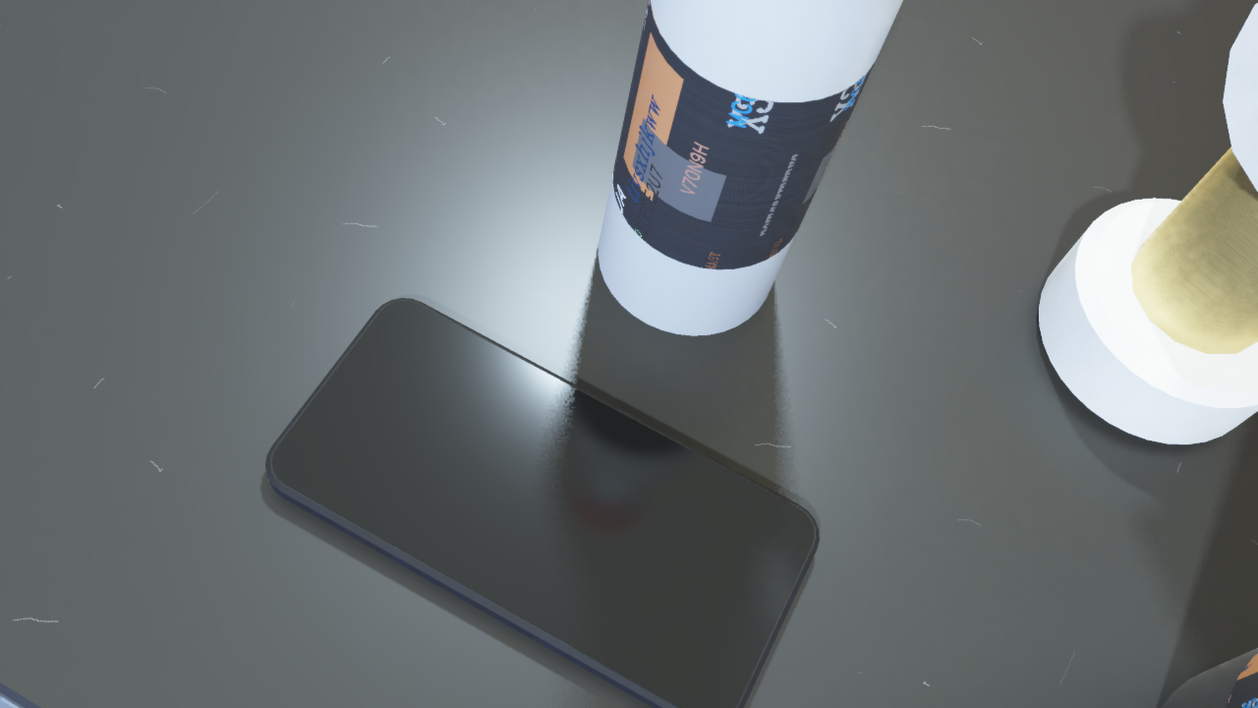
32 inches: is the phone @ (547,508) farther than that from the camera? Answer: No
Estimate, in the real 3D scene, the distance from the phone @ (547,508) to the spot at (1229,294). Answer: 8.1 inches
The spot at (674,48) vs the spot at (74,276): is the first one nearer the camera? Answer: Yes
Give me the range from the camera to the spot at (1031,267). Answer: 16.6 inches
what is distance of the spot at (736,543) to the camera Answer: 13.7 inches
